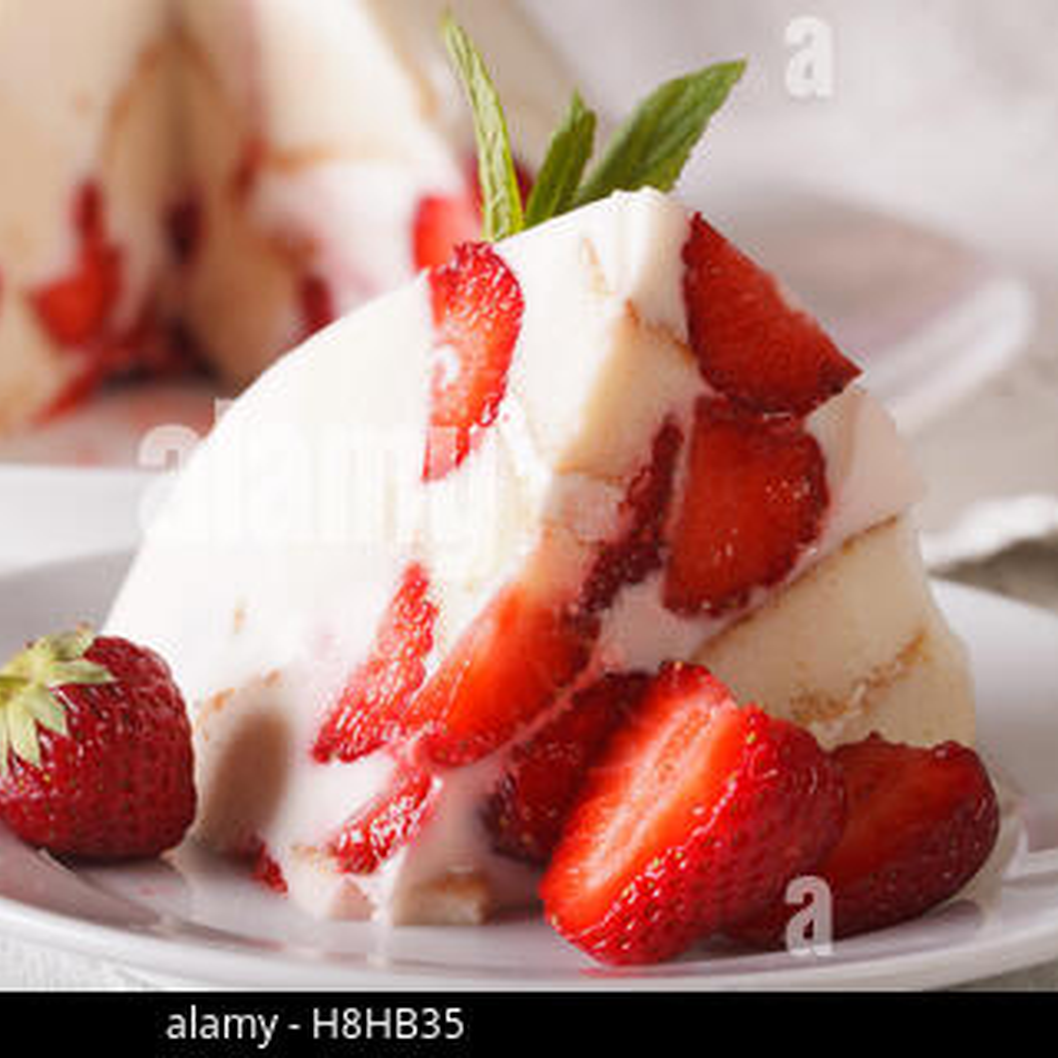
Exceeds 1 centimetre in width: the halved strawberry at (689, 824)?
yes
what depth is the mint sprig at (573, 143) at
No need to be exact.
50 centimetres, roughly.
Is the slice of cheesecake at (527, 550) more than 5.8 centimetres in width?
yes
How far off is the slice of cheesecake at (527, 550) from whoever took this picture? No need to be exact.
I'd say 47 centimetres.
